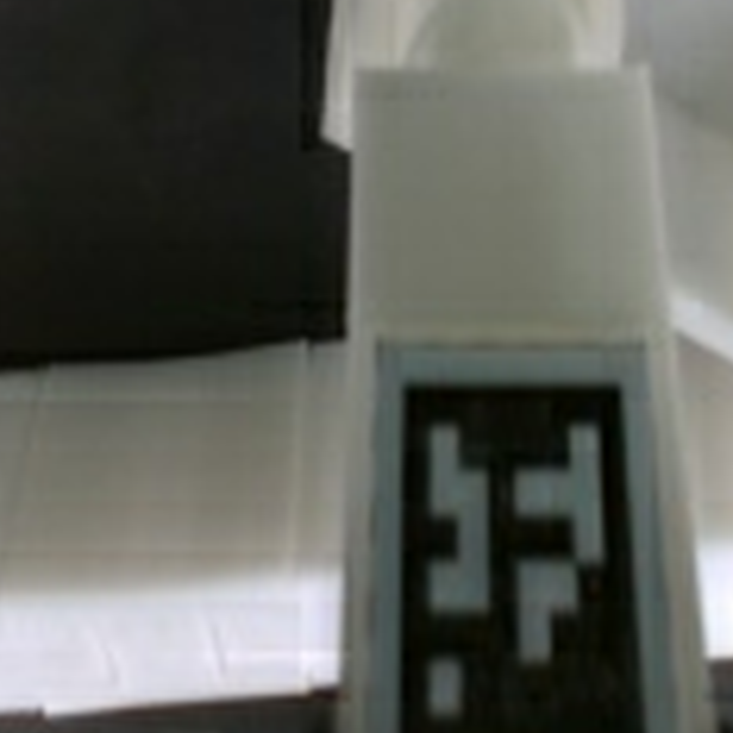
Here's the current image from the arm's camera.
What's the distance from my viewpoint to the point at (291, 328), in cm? About 18.7 cm.
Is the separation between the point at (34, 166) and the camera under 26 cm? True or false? true
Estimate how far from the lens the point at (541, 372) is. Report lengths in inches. The point at (541, 372) sits about 3.0 in away.
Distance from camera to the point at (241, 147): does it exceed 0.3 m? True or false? false
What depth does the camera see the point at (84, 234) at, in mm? Approximately 180 mm.
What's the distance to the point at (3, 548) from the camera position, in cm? Estimated at 17.8 cm.
